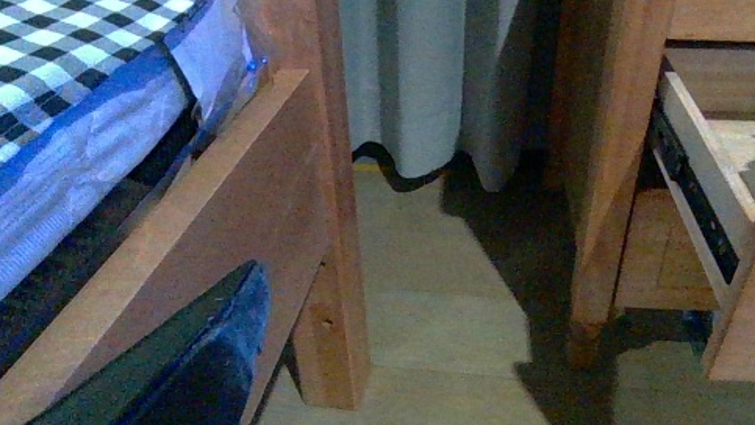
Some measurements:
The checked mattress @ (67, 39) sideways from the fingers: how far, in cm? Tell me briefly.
The side-to-side move that centers the gripper on the checked mattress @ (67, 39) is 17.4 centimetres left.
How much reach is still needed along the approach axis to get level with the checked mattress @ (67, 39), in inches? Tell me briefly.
The approach-axis offset between the TCP and the checked mattress @ (67, 39) is 6.9 inches.
